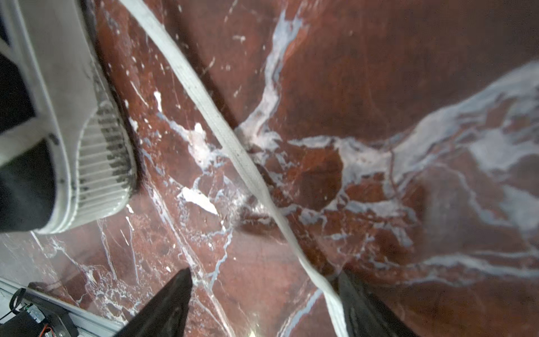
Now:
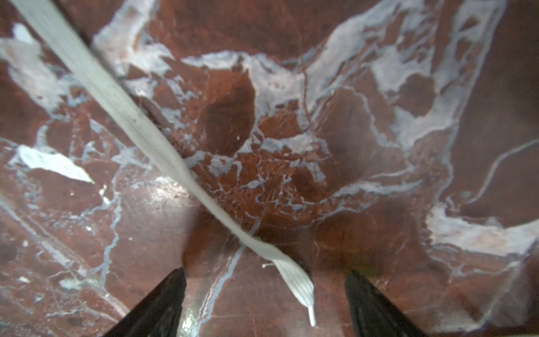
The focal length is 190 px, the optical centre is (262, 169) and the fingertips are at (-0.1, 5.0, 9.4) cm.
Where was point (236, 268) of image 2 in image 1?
[314, 306]
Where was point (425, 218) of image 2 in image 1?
out of view
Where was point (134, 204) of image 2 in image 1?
[241, 234]
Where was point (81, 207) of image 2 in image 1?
[208, 230]
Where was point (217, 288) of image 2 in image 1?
[295, 319]
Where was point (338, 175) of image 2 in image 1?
[428, 244]
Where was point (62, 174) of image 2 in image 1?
[202, 207]
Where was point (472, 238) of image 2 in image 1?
out of view
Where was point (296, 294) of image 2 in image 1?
out of view
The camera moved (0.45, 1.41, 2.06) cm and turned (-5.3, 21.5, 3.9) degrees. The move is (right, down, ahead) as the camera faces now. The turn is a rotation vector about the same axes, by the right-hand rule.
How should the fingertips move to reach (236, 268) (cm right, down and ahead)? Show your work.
Match in image 1: (314, 306)
Lens distortion: small
Corrected for the turn = (314, 306) rotated by (5.3, -21.5, -3.9) degrees = (248, 275)
Disparity in x = 248 - 236 = 12 px
Pixels from centre = 248 - 262 = -14 px
Depth = (focal length * move right - pixels from centre * move ahead) / disparity = (190 * 0.45 - (-14) * 2.06) / 12 = (85.5 - (-28.84)) / 12 = 114.34 / 12 = 9.5 cm
Right of the camera ~ -1.3 cm
Down from the camera ~ 4.6 cm
Offset = (right, down, depth) - fingertips = (-1.3, 4.6, 9.5) - (-0.1, 5.0, 9.4) = (-1.2, -0.4, 0.1) cm
Between the fingers? yes
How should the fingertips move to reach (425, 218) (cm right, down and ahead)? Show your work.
Match in image 1: out of view, so can't triangulate
Depth ~ 8.6 cm
Right of the camera ~ 7.3 cm
Down from the camera ~ 2.0 cm
Offset = (right, down, depth) - fingertips = (7.3, 2.0, 8.6) - (-0.1, 5.0, 9.4) = (7.4, -3.0, -0.8) cm
Between the fingers? no
